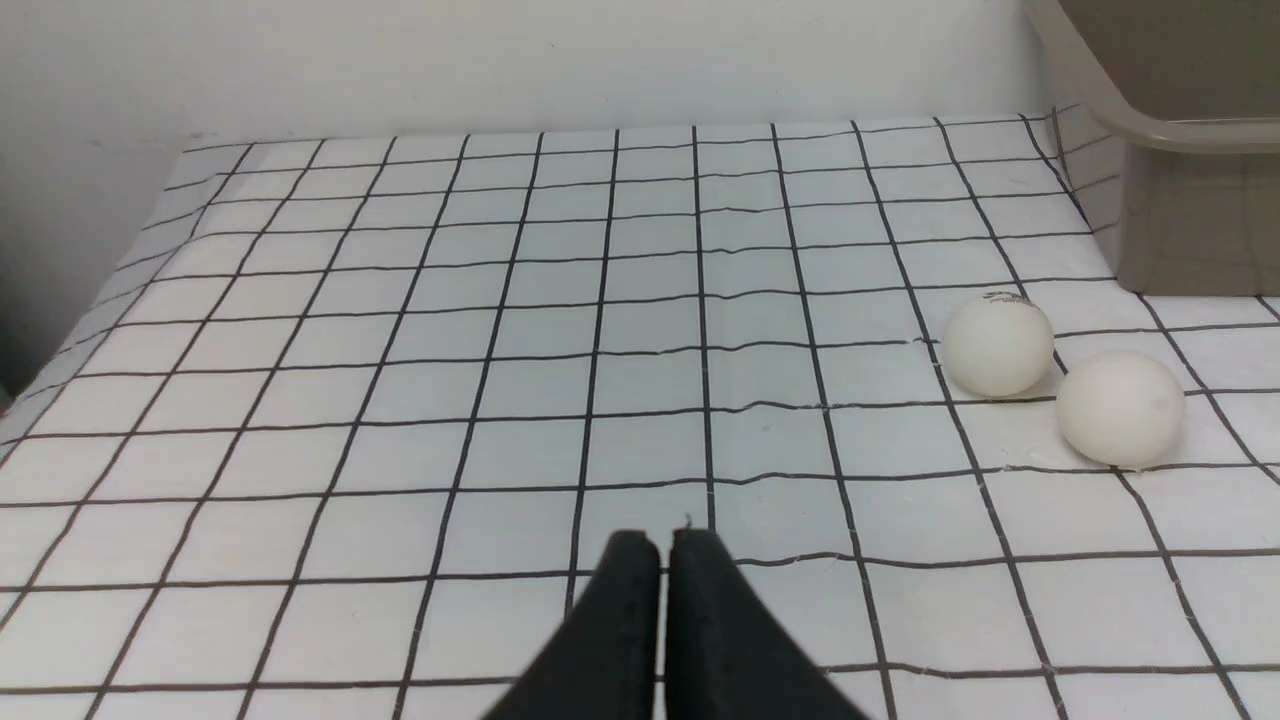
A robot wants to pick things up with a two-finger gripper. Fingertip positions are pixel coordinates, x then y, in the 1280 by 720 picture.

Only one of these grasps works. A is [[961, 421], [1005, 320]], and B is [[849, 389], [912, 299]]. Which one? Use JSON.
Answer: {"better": "A", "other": "misses"}

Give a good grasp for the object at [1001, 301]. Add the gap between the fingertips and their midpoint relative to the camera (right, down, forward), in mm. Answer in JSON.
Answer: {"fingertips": [[931, 381], [1066, 370]], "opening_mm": 51, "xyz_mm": [135, 2, 345]}

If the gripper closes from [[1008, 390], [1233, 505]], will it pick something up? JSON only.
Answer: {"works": false, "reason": "blocked"}

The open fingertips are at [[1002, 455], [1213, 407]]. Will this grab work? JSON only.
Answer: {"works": true}

